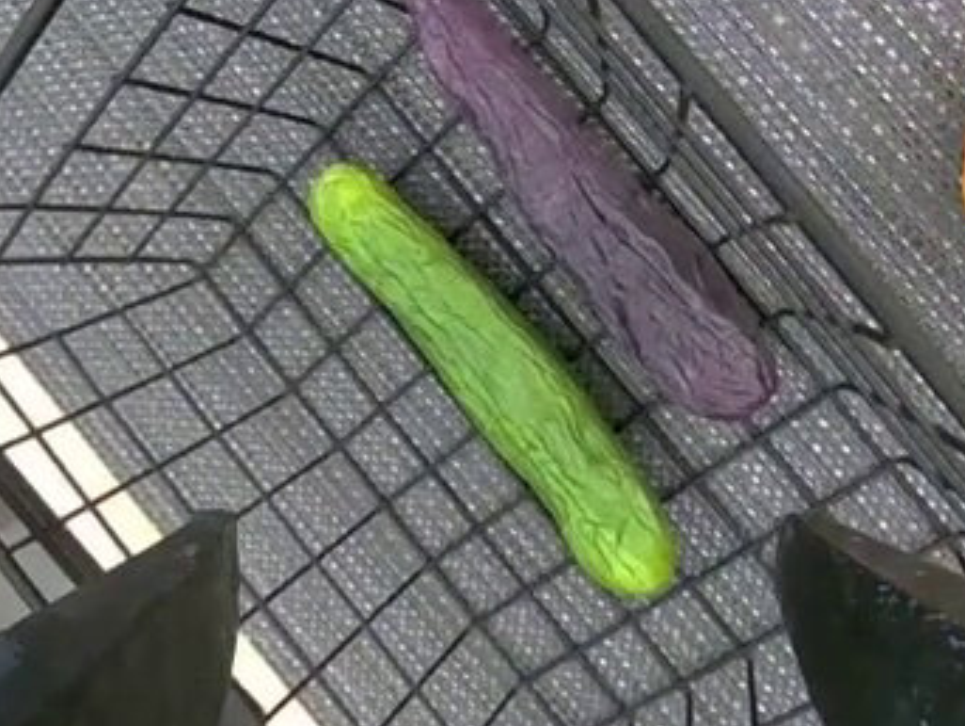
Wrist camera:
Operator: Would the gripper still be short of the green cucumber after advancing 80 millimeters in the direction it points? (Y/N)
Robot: Y
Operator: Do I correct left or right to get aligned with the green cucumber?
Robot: right
